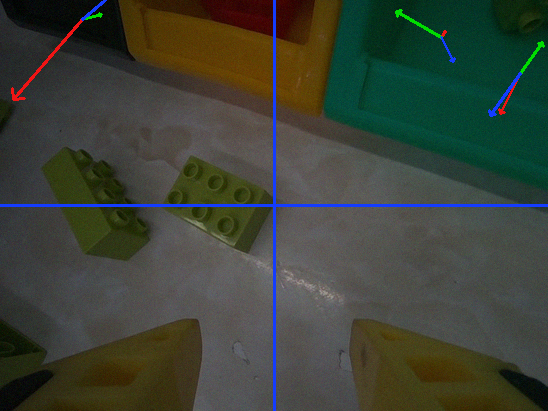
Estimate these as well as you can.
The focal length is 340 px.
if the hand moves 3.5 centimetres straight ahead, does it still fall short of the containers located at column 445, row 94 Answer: yes
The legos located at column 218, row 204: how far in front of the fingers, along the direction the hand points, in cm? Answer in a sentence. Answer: Along the tool axis, the legos located at column 218, row 204 sits beyond the tool tip by 8.1 centimetres.
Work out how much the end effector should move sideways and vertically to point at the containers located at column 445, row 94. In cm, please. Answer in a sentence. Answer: Aligning the claw with the containers located at column 445, row 94 in the gripper's own frame takes 6.3 centimetres to the right and 5.7 centimetres up.
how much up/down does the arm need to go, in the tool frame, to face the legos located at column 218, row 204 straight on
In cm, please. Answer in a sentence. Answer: The up/down move of the end effector in its own frame that lines it up with the legos located at column 218, row 204 is 0.3 centimetres up.
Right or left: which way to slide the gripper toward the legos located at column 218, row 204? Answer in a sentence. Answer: To grasp the legos located at column 218, row 204, the jaws have to slide left.
